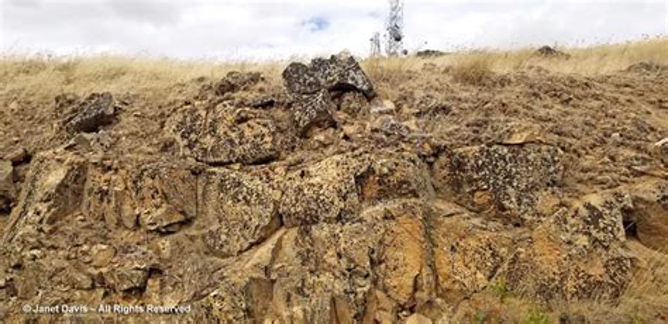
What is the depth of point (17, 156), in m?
8.879
